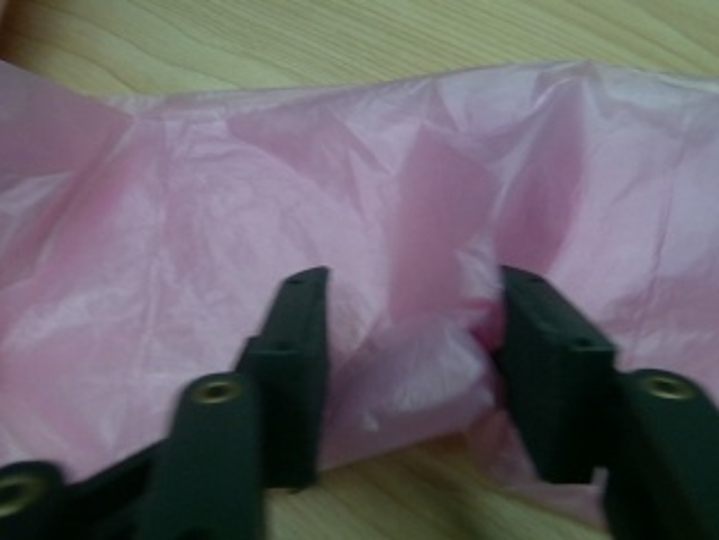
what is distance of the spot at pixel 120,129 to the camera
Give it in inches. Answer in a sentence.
Relative to the camera, the spot at pixel 120,129 sits at a depth of 5.1 inches.
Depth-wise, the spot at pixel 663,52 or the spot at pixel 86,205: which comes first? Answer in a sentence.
Comparing how far the spot at pixel 663,52 and the spot at pixel 86,205 are from the camera, the nearer is the spot at pixel 86,205.
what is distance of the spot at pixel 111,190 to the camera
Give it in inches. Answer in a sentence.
Along the camera's viewing axis, the spot at pixel 111,190 is 4.8 inches out.
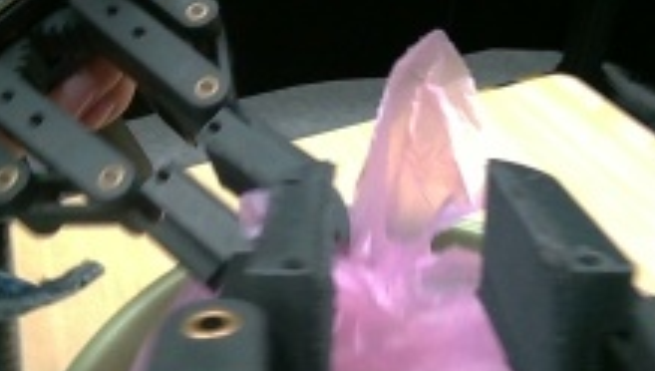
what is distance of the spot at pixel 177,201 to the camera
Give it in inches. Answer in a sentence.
Relative to the camera, the spot at pixel 177,201 sits at a depth of 5.6 inches.
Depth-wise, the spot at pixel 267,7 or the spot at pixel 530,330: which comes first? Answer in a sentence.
Comparing how far the spot at pixel 267,7 and the spot at pixel 530,330 are from the camera, the nearer is the spot at pixel 530,330.
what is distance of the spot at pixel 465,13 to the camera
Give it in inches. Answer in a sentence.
Along the camera's viewing axis, the spot at pixel 465,13 is 64.1 inches out.
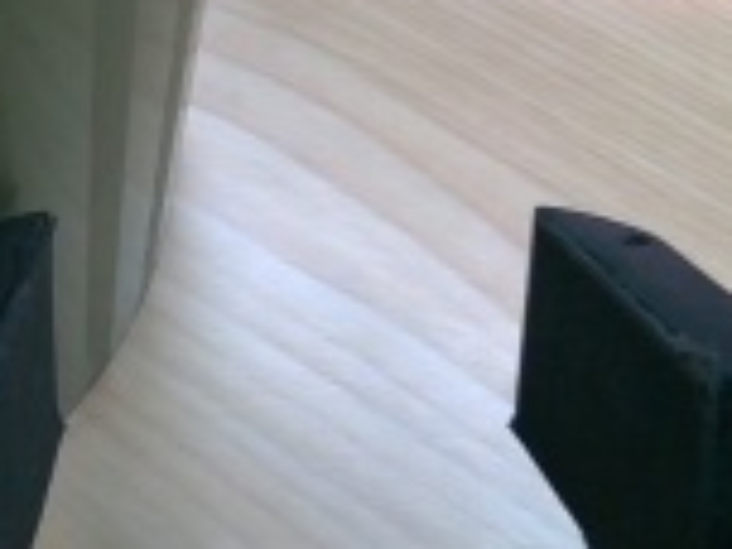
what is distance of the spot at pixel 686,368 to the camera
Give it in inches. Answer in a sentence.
Relative to the camera, the spot at pixel 686,368 sits at a depth of 3.1 inches.
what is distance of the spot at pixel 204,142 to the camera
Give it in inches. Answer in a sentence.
Along the camera's viewing axis, the spot at pixel 204,142 is 7.5 inches out.
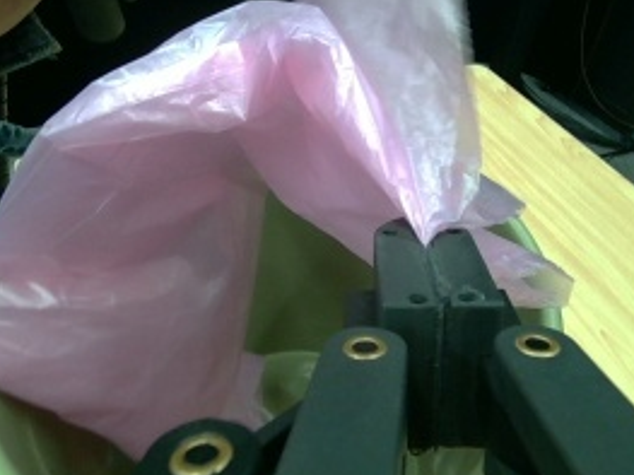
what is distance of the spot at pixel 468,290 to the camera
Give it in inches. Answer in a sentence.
Relative to the camera, the spot at pixel 468,290 sits at a depth of 3.2 inches.
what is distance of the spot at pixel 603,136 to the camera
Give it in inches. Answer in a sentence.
Along the camera's viewing axis, the spot at pixel 603,136 is 65.6 inches out.
